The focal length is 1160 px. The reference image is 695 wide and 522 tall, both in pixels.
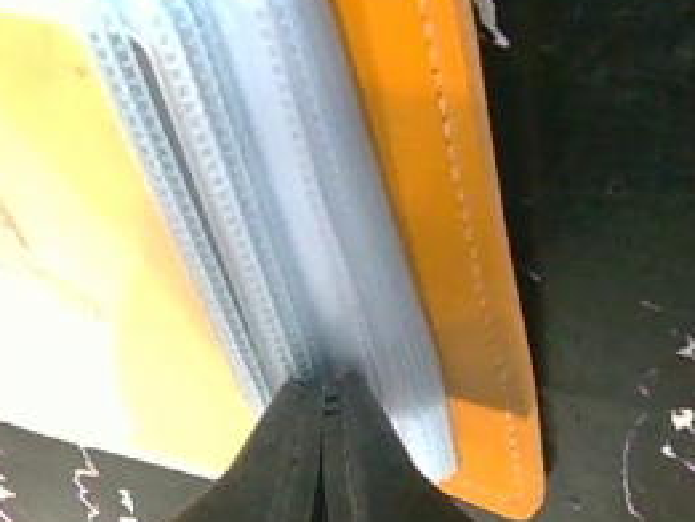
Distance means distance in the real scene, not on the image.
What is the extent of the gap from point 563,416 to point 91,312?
0.061 meters

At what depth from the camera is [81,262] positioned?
0.443 feet

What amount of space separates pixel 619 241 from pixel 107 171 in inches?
2.13

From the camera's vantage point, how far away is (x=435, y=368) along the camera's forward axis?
0.458 feet

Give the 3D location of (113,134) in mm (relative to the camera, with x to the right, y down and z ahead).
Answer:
(-23, -12, 113)

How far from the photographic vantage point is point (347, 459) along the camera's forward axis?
0.111 m

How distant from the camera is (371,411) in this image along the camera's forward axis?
0.126m

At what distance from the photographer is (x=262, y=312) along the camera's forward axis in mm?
128

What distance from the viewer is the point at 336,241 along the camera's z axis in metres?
0.120

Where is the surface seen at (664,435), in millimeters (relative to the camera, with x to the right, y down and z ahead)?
(39, 22, 143)

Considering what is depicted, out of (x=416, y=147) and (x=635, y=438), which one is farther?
(x=635, y=438)

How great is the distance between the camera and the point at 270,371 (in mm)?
136

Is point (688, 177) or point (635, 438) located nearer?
point (688, 177)

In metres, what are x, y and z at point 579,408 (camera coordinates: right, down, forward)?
(0.029, 0.019, 0.146)

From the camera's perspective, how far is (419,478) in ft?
0.345

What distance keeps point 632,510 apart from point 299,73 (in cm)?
8.5

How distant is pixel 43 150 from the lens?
0.121 meters
